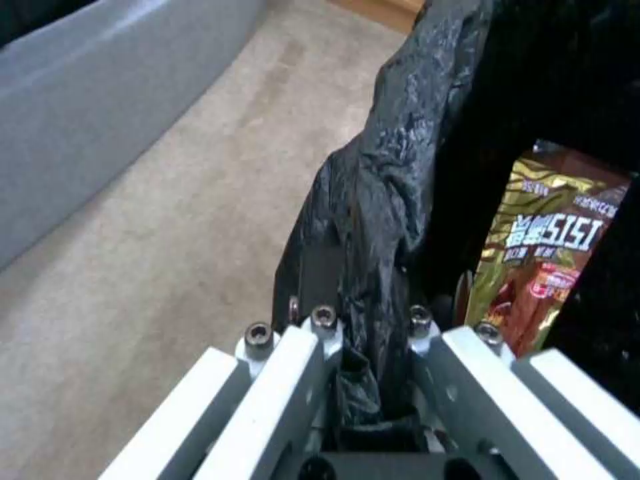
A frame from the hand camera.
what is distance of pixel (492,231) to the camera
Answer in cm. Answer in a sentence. Along the camera's viewing axis, pixel (492,231) is 18.2 cm out.
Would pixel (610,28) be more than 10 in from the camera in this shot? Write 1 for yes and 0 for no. 0
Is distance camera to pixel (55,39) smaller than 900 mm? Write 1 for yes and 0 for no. 1
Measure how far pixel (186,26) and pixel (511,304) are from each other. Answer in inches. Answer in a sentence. From pixel (186,26) to pixel (511,304) it is 22.2 in.
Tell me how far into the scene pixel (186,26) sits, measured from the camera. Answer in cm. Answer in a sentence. The estimated depth of pixel (186,26) from the camera is 53.9 cm.
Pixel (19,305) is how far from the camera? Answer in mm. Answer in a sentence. Pixel (19,305) sits 416 mm from the camera.
